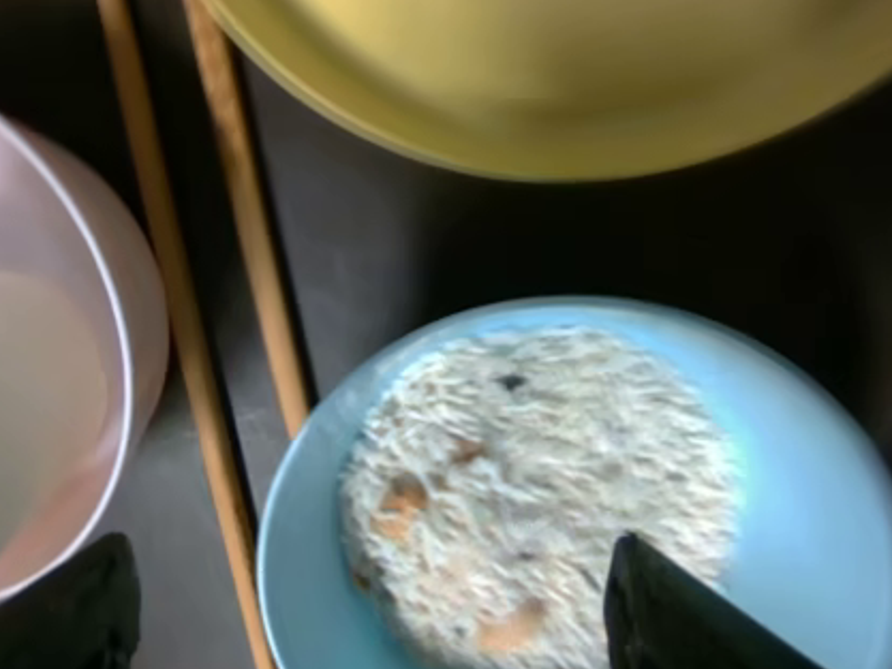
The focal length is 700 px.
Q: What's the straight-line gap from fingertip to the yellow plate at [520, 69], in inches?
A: 4.6 inches
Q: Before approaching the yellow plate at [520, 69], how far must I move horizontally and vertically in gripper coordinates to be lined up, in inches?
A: Right: 1.3 inches, then up: 2.5 inches
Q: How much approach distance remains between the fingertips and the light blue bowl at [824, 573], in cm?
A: 3.8 centimeters
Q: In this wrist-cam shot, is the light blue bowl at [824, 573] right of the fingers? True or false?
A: True
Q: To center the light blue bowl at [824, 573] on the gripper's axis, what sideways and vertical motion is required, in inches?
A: Right: 3.7 inches, then down: 1.2 inches
